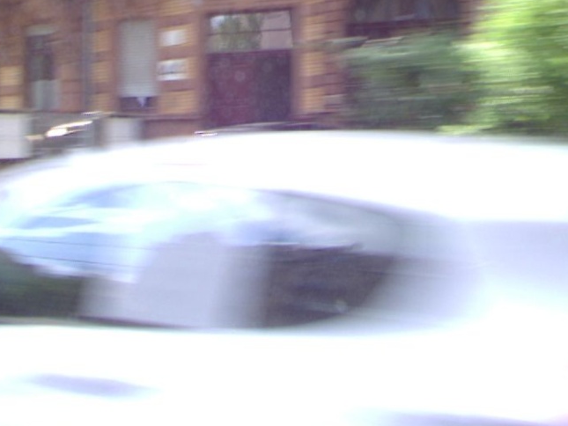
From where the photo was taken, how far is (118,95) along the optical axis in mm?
19198

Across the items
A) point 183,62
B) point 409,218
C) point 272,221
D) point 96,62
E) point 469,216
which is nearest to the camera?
point 469,216

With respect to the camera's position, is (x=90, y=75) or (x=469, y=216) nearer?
(x=469, y=216)

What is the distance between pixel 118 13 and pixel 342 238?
17008mm

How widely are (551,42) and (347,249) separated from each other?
7711mm

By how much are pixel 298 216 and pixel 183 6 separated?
16.4 meters

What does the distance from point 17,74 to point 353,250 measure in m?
18.8

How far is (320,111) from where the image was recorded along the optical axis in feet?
54.5

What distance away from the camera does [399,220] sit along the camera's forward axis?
6.92 feet

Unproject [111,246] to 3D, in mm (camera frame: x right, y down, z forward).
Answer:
(-679, 124, 3406)

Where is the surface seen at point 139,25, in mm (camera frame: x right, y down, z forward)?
(-3211, -4005, 18913)

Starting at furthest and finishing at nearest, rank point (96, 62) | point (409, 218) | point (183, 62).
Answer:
point (96, 62), point (183, 62), point (409, 218)

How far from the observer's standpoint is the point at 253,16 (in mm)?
19912

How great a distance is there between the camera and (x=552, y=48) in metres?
9.83

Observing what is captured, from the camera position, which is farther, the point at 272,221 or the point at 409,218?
the point at 272,221

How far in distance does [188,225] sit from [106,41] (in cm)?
1765

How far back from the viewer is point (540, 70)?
9283 millimetres

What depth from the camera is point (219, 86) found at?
18.0 metres

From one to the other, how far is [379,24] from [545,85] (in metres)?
7.29

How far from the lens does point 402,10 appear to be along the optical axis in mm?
19455

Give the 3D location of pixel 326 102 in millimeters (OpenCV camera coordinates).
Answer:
(814, -2052, 16575)

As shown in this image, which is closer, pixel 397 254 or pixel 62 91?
pixel 397 254

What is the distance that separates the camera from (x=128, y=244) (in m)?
3.52
